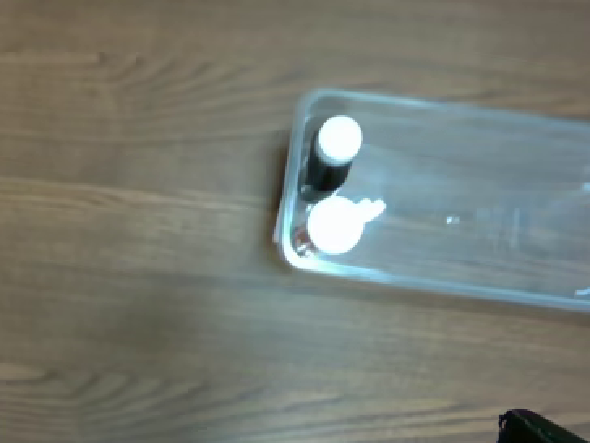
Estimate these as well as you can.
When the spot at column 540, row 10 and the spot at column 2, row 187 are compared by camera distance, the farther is the spot at column 540, row 10.
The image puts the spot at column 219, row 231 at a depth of 46.2 centimetres.
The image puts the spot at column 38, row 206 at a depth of 44.3 centimetres.
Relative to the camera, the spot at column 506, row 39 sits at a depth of 52.2 centimetres.
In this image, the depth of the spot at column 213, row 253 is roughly 45.8 centimetres.
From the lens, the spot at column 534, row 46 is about 52.4 centimetres away.
